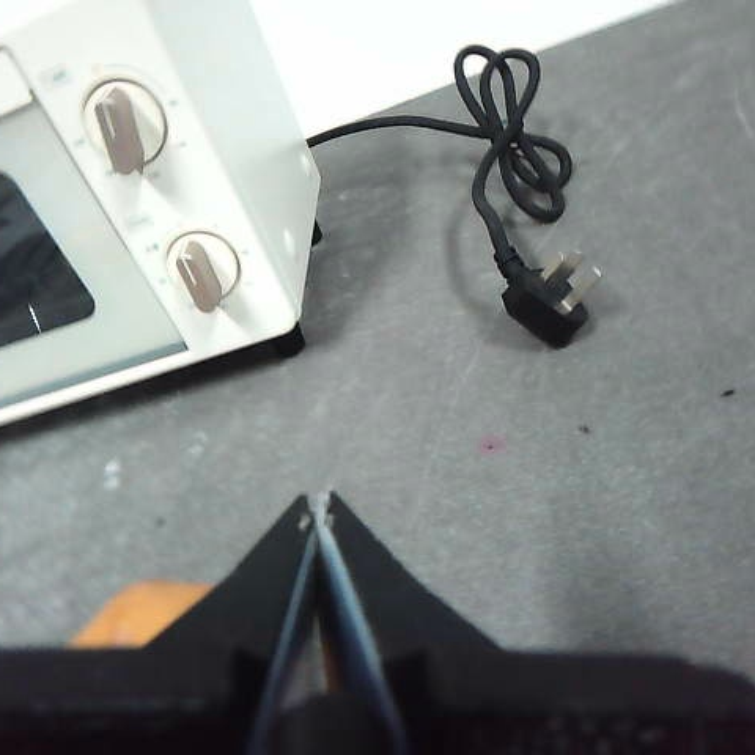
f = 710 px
I need the distance between the fingertips and the potato at pixel <140, 611>. Answer in mm.
Answer:
115 millimeters
